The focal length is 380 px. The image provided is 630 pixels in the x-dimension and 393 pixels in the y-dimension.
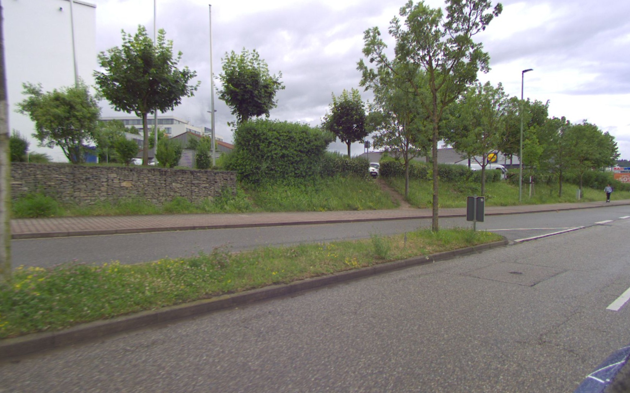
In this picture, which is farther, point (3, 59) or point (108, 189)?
point (108, 189)

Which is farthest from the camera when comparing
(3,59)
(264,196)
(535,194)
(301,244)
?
(535,194)

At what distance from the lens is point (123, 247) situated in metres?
7.13

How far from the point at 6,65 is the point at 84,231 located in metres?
5.28

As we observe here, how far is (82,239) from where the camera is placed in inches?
309

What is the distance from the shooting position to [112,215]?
36.6ft

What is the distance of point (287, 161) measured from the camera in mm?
17920

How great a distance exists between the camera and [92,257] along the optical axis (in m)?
6.36

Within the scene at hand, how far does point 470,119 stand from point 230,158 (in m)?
20.3

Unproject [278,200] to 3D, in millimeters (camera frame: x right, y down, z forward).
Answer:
(-1597, 146, 16293)

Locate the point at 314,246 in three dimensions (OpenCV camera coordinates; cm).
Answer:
(-2, 98, 770)

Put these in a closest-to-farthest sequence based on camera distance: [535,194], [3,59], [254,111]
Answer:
[3,59] < [254,111] < [535,194]

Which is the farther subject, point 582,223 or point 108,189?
point 582,223

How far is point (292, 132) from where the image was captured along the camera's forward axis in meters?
17.9

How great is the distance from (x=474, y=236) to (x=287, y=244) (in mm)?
5155

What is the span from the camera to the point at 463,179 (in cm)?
3023

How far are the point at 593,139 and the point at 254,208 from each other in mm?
40076

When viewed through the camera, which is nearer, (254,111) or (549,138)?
(254,111)

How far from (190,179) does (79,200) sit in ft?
12.6

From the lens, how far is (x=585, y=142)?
39.4 meters

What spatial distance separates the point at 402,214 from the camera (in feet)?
56.2

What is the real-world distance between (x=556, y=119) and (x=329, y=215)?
120ft

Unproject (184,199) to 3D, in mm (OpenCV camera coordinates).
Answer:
(-4749, 109, 13540)
